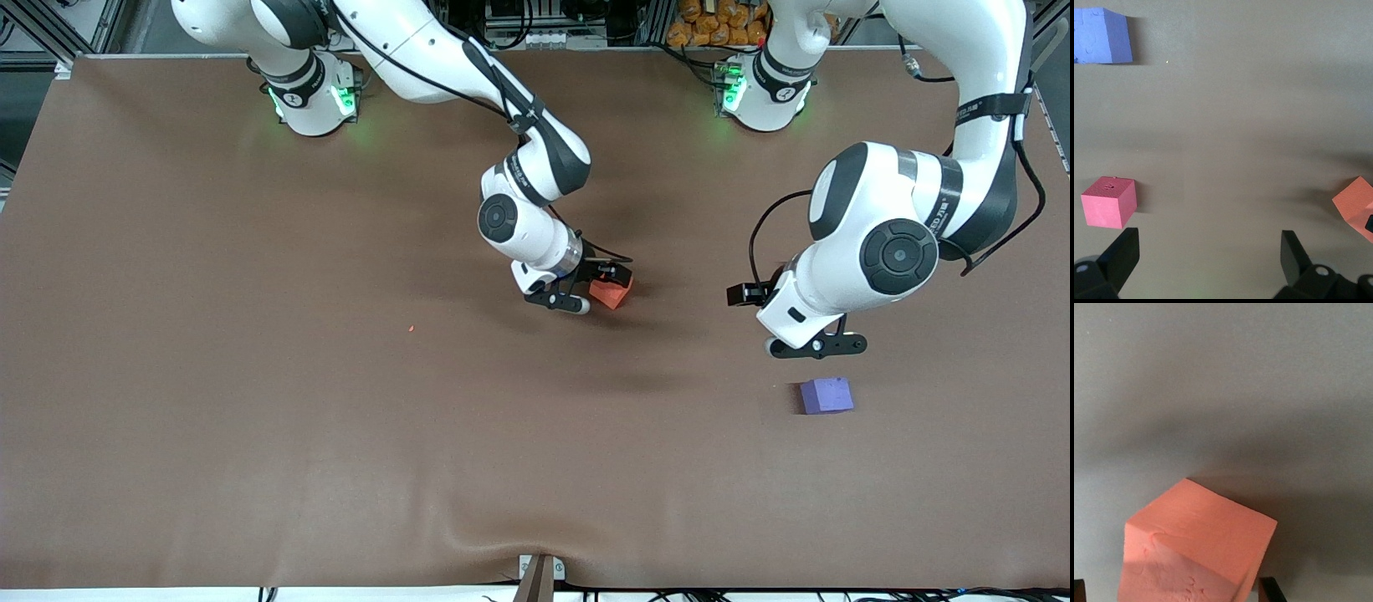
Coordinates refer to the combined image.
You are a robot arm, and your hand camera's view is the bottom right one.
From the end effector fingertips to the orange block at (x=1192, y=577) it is 0.045 metres.
